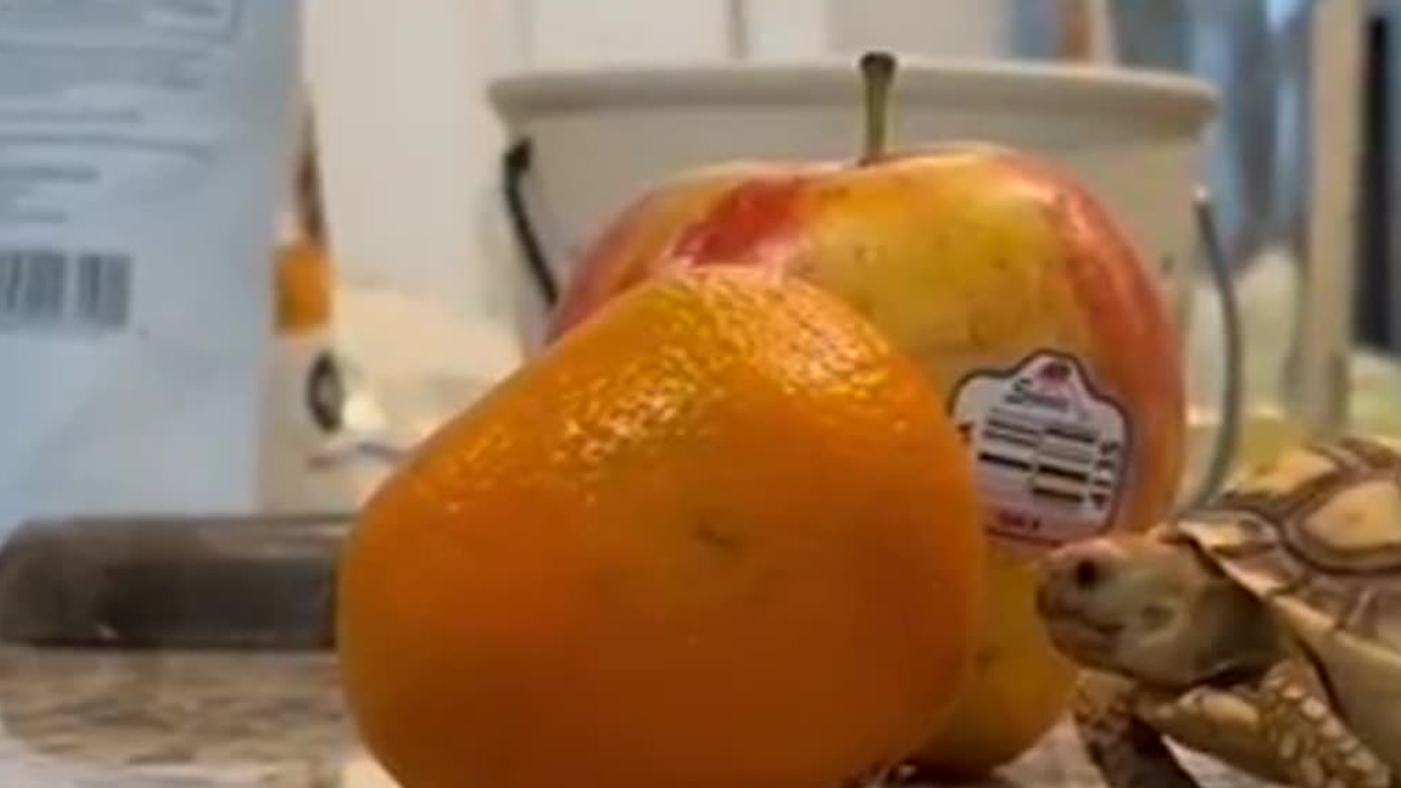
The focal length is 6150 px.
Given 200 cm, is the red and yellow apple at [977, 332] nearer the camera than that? yes
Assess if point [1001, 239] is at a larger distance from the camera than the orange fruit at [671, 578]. yes
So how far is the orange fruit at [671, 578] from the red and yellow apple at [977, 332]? 10.9 cm
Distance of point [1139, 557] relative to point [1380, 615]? 2.7 cm
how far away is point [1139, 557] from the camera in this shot 65.1 cm
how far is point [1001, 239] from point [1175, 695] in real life 8.8 cm
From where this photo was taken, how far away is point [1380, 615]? 64.2 cm
